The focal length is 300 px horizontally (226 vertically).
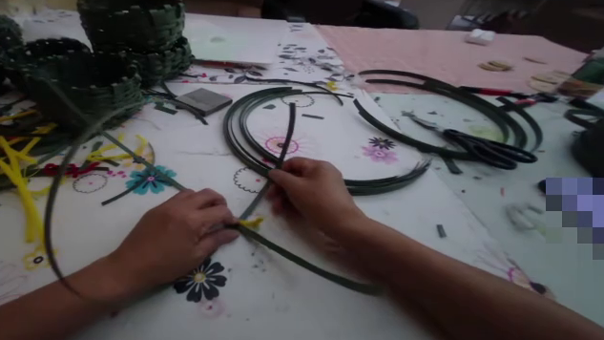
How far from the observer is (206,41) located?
70.3cm

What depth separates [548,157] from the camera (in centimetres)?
60.6

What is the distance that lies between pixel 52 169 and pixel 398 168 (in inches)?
18.95

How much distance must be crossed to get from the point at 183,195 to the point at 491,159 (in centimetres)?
46.1

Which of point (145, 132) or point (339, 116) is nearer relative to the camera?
point (145, 132)

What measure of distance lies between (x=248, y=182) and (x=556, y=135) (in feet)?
1.963

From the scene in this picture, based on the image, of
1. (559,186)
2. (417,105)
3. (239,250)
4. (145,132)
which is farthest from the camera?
(417,105)

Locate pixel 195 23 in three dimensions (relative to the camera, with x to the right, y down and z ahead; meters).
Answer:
(-0.320, -0.593, 0.789)

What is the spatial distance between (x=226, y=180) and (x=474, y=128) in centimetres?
48.9

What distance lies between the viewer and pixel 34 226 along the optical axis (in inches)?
11.10

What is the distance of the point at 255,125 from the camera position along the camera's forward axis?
0.494m

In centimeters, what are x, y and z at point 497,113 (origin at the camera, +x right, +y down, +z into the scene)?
(37.9, -15.6, 68.1)

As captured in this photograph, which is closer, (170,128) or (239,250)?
(239,250)

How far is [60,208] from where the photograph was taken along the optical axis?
1.011 feet

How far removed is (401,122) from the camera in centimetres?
60.1

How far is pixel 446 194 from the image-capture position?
1.541 feet

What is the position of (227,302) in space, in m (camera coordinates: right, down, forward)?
(-0.071, 0.157, 0.293)

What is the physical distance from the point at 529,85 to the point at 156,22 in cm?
90.2

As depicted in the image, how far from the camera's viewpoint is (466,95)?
72.7 centimetres

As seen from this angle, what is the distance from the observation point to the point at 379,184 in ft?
1.463

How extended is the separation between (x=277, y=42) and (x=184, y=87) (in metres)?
0.413

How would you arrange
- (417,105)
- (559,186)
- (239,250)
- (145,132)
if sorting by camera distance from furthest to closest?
1. (417,105)
2. (559,186)
3. (145,132)
4. (239,250)

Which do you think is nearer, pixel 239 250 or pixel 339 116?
pixel 239 250
